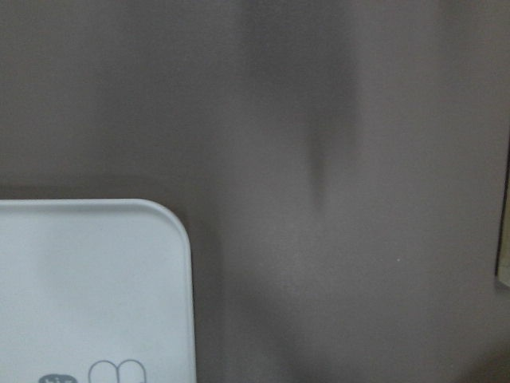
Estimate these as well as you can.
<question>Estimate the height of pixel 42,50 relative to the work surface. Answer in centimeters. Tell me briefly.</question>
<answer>It's 0.0 centimetres up.</answer>
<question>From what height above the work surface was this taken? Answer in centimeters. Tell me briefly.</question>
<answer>It's 24.2 centimetres up.</answer>
